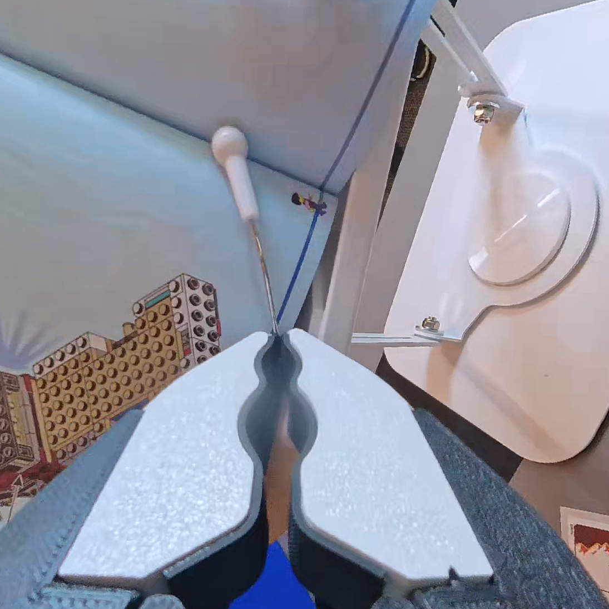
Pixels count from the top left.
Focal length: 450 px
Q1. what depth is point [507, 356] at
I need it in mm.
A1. I'd estimate 265 mm.

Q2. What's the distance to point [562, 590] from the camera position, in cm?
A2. Its depth is about 5.9 cm.

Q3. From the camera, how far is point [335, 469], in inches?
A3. I'd say 3.1 in.

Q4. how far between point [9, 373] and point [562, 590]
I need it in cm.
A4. Around 14.6 cm, point to point.

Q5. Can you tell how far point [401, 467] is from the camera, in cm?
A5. 7.9 cm, roughly.

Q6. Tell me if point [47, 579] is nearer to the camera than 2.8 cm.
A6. No

